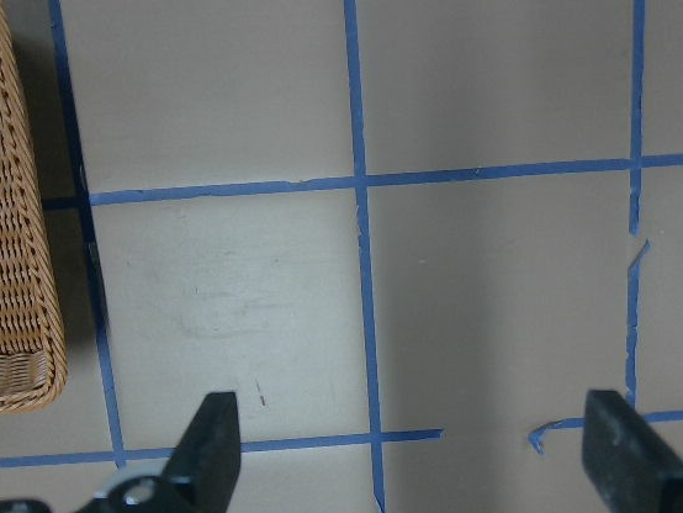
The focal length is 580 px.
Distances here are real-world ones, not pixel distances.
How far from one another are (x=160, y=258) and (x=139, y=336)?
74 mm

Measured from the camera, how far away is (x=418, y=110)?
48.3cm

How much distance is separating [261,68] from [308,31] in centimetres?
4.9

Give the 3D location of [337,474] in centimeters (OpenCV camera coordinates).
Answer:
(-0.4, 20.5, 54.2)

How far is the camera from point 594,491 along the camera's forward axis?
542mm

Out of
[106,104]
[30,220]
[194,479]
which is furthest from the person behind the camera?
[106,104]

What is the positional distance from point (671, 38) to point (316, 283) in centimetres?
36.2

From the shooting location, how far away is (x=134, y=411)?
0.535 m

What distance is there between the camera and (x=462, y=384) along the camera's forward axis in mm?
524

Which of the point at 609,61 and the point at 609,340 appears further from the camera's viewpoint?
the point at 609,340

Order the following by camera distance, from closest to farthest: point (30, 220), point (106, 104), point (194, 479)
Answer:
point (194, 479) < point (30, 220) < point (106, 104)

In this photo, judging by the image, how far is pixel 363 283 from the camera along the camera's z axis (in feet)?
1.673

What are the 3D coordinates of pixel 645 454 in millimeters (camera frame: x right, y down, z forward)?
(59, 38, 109)

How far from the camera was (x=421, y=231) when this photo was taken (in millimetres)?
501

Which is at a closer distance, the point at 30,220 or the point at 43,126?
the point at 30,220

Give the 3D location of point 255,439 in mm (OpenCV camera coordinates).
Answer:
(-79, 170, 538)

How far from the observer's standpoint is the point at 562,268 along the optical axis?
504 millimetres

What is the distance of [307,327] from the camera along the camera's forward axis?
0.518 metres

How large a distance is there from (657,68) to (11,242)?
562mm

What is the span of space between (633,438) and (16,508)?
11.4 centimetres

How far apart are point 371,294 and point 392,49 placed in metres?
0.207

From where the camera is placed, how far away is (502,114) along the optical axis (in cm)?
48.2
